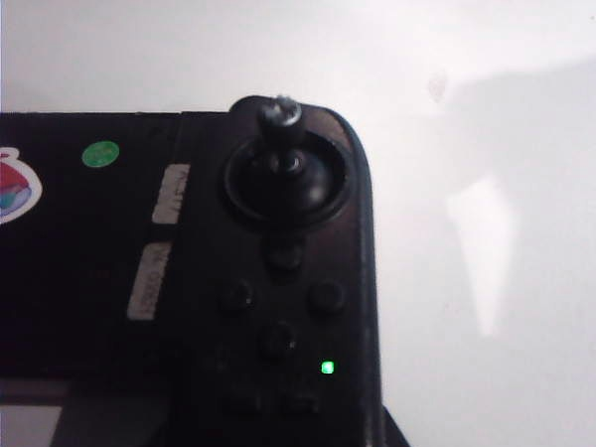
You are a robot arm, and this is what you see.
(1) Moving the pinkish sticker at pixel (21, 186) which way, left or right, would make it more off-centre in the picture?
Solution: Left.
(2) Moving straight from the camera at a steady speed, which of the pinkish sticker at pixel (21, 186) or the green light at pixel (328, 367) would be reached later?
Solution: The pinkish sticker.
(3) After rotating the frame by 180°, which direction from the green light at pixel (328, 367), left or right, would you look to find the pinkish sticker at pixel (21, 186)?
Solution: Right.
